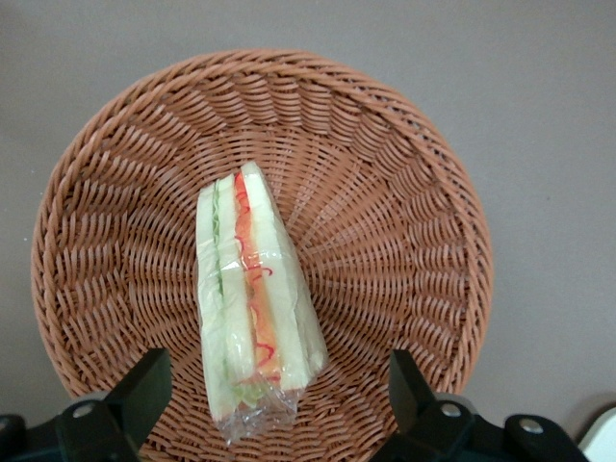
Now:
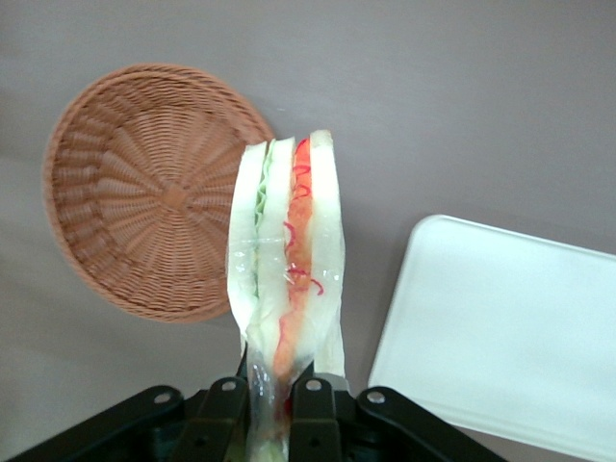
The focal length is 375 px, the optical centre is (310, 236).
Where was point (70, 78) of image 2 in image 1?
[144, 32]
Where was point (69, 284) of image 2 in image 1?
[25, 356]
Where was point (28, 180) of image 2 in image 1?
[9, 170]
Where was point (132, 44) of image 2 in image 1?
[269, 14]
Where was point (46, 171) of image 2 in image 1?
[59, 180]
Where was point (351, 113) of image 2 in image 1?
[567, 226]
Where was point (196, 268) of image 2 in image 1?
hidden
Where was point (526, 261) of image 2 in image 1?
out of view
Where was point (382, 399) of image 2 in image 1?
on the gripper
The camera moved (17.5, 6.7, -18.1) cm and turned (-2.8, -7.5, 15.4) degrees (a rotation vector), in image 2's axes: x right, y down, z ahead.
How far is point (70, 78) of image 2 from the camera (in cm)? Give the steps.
Match in image 1: (144, 32)
Lens distortion: small
With the camera's turn undone = (144, 32) rotated by (2.8, 7.5, -15.4) degrees = (148, 64)
Parallax in x = 148 - 70 = 78 px
Pixels from centre = 148 - 310 = -162 px
Depth = (focal length * move right - pixels from centre * move ahead) / parallax = (375 * 17.5 - (-162) * (-18.1)) / 78 = (6562.5 - 2932.2) / 78 = 3630.3 / 78 = 46.5 cm
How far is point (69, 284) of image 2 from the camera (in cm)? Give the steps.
Match in image 1: (25, 356)
Lens distortion: small
With the camera's turn undone = (25, 356) rotated by (2.8, 7.5, -15.4) degrees = (134, 386)
Parallax in y = 386 - 284 = 102 px
Pixels from centre = 386 - 236 = 150 px
Depth = (focal length * move down - pixels from centre * move ahead) / parallax = (375 * 6.7 - 150 * (-18.1)) / 102 = (2512.5 - (-2715)) / 102 = 5227.5 / 102 = 51.2 cm
